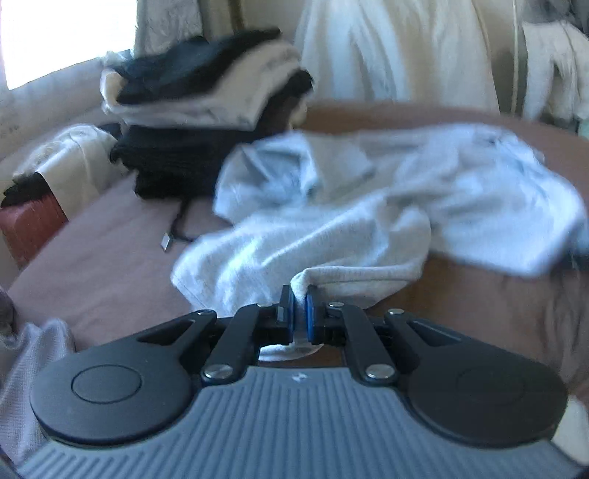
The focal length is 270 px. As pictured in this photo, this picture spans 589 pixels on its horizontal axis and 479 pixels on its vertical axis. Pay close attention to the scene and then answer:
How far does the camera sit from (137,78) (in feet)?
0.96

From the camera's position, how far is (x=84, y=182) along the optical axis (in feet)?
1.47

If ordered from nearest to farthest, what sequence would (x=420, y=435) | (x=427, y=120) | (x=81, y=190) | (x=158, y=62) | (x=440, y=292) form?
(x=420, y=435) < (x=440, y=292) < (x=158, y=62) < (x=81, y=190) < (x=427, y=120)

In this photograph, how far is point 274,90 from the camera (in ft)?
1.35

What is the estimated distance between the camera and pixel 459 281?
0.712 feet

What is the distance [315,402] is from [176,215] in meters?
0.34

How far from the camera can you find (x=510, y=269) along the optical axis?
0.21 metres

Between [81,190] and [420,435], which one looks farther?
[81,190]

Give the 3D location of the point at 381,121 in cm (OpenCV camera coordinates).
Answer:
(20.1, -26.5, 59.3)

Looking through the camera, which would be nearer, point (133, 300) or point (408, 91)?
point (133, 300)

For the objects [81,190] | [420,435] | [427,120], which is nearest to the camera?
[420,435]

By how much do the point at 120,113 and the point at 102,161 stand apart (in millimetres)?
213

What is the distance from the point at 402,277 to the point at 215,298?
0.406 ft

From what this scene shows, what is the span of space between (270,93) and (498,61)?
111.3 centimetres

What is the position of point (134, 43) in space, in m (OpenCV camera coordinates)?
(-0.637, -0.746, 0.738)

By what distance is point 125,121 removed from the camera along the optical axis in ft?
1.11

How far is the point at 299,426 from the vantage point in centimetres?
4.4

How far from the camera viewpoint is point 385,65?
779 millimetres

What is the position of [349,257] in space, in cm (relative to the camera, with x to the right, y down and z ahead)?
(3.6, 1.6, 18.2)

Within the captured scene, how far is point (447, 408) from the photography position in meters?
0.04

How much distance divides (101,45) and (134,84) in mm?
864

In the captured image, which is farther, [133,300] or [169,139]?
[169,139]

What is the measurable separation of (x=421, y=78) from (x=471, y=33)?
299 mm
